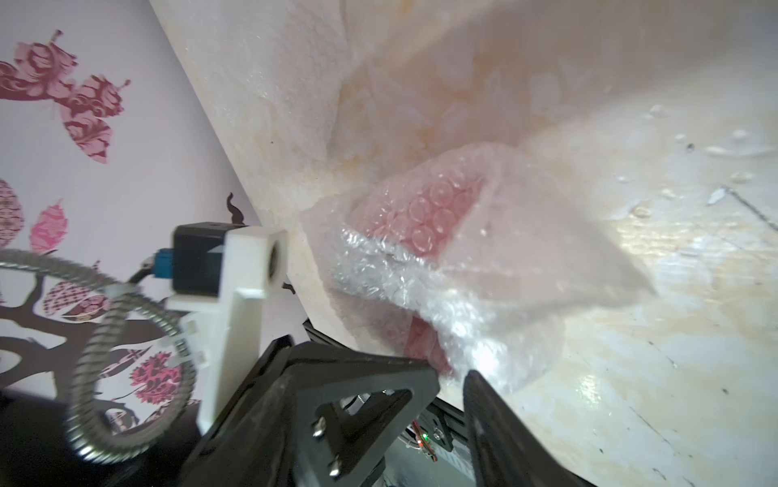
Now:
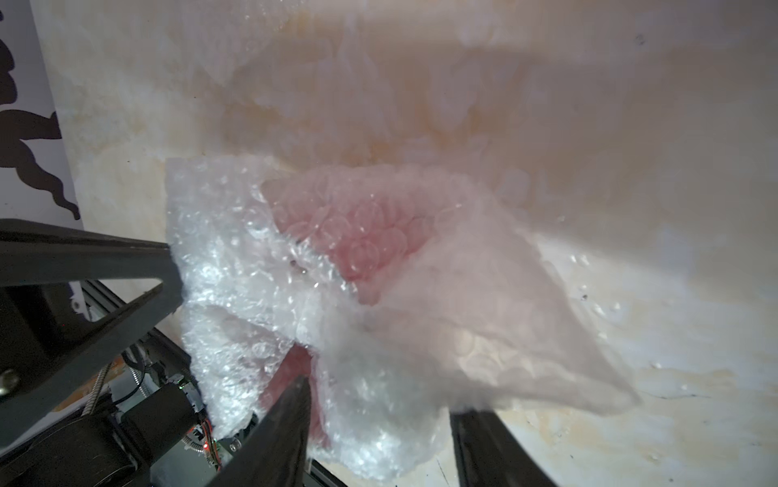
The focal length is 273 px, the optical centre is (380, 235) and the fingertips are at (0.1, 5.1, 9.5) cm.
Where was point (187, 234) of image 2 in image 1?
[321, 256]
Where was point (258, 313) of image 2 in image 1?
[378, 294]
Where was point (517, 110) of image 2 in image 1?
[511, 32]
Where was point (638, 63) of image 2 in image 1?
out of view
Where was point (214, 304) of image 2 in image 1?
[352, 295]
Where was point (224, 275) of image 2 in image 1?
[349, 276]
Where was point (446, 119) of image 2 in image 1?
[461, 79]
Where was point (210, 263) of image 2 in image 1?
[339, 271]
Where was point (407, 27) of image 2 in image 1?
[405, 41]
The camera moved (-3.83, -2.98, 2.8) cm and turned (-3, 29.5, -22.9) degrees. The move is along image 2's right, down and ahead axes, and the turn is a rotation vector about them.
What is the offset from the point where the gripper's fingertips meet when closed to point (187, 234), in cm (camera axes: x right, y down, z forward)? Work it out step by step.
Same point in image 1: (321, 256)
Lens distortion: small
Corrected for the turn = (321, 256) rotated by (3, -29.5, 22.9) degrees = (140, 180)
Parallax in y = 180 − 234 = -54 px
Pixels from centre = 180 − 235 = -55 px
Depth = (focal length × move down − pixels from centre × move ahead) ÷ parallax = (273 × (-2.98) − (-55) × 2.8) ÷ (-54) = (-813.54 − (-154)) ÷ (-54) = -659.54 ÷ (-54) = 12.2 cm
Right of the camera = (x − centre x) × depth ÷ focal length = (187 − 380) × 12.2 ÷ 273 = -8.6 cm
Down from the camera = (y − centre y) × depth ÷ focal length = (234 − 235) × 12.2 ÷ 273 = 0.0 cm
Offset = (right, down, depth) − fingertips = (-8.6, 0.0, 12.2) − (0.1, 5.1, 9.5) = (-8.7, -5.1, 2.7) cm
Between the fingers? no
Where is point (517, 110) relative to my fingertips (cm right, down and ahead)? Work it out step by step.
Same point in image 1: (511, 32)
Lens distortion: small
Corrected for the turn = (511, 32) rotated by (3, -29.5, 22.9) degrees = (427, 77)
Parallax in x = 427 − 517 = -90 px
Pixels from centre = 427 − 380 = 47 px
Depth = (focal length × move right − pixels from centre × move ahead) ÷ parallax = (273 × (-3.83) − 47 × 2.8) ÷ (-90) = (-1045.59 − 131.6) ÷ (-90) = -1177.19 ÷ (-90) = 13.1 cm
Right of the camera ≈ 6.6 cm
Down from the camera ≈ -5.6 cm
Offset = (right, down, depth) − fingertips = (6.6, -5.6, 13.1) − (0.1, 5.1, 9.5) = (6.5, -10.7, 3.6) cm
Between the fingers? no
